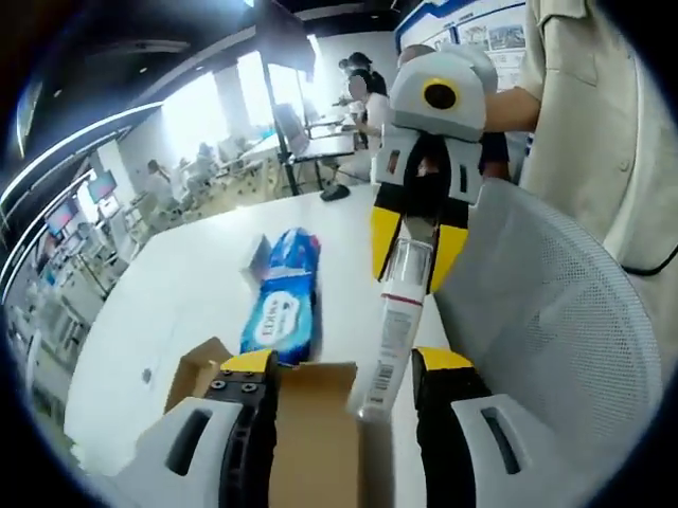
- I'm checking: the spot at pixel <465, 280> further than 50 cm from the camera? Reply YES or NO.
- NO.
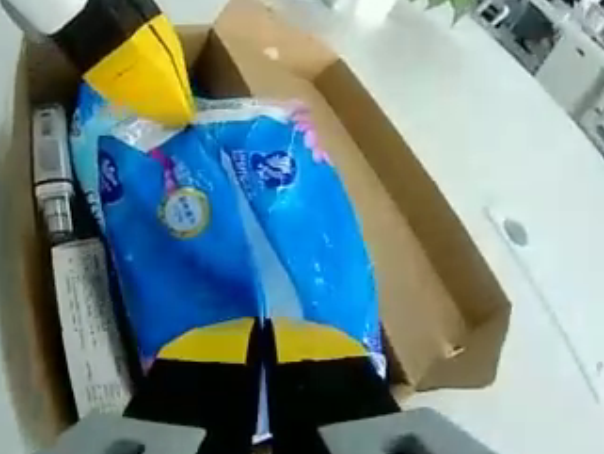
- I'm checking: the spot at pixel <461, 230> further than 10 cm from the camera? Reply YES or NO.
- YES.
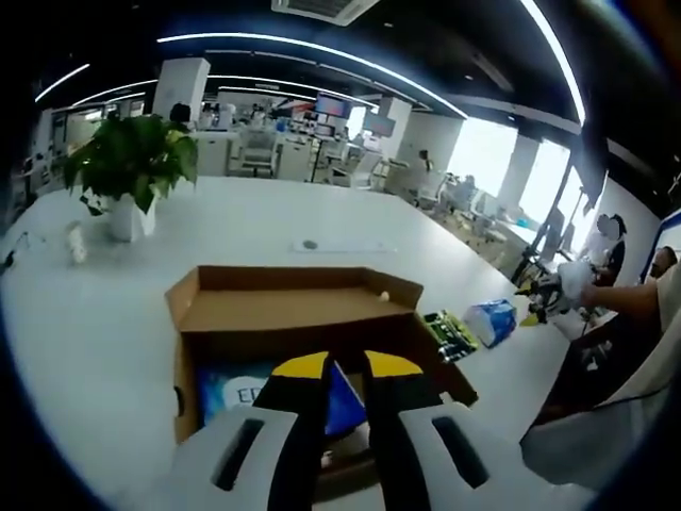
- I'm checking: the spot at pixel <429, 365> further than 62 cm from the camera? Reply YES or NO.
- NO.
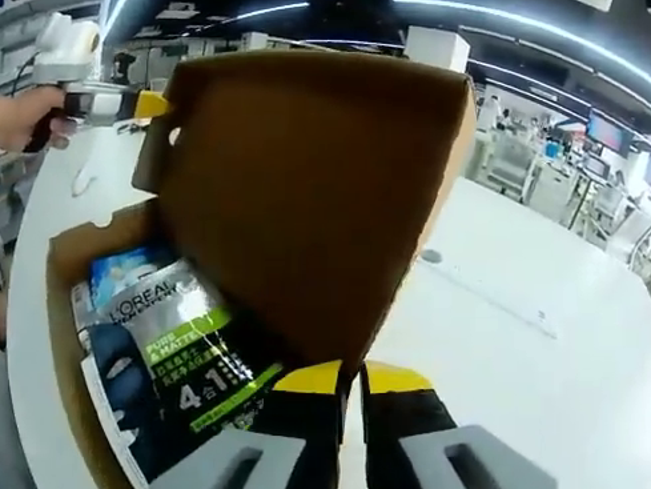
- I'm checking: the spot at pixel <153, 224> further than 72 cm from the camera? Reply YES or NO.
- NO.
